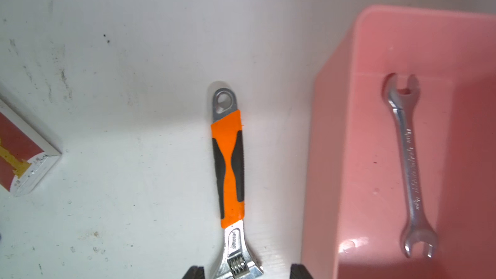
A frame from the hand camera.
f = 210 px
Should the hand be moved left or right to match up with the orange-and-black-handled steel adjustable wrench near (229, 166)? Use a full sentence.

Relative to the end effector, the orange-and-black-handled steel adjustable wrench near (229, 166) falls on the left.

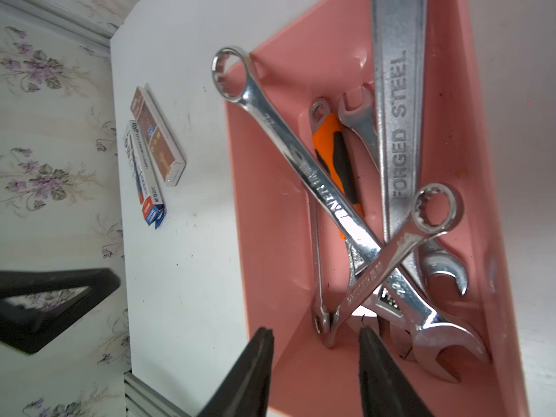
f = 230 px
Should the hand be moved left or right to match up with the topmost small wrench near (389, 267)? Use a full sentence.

Relative to the end effector, the topmost small wrench near (389, 267) falls on the right.

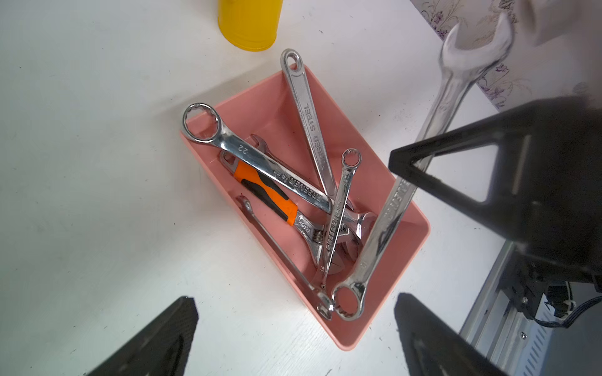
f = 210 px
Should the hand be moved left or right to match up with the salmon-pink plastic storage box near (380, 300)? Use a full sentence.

Relative to the end effector, the salmon-pink plastic storage box near (380, 300) falls on the right.

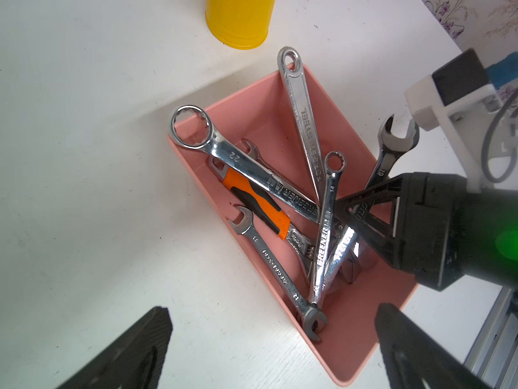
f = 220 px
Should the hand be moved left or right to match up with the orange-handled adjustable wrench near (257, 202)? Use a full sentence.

Relative to the end effector, the orange-handled adjustable wrench near (257, 202) falls on the left.

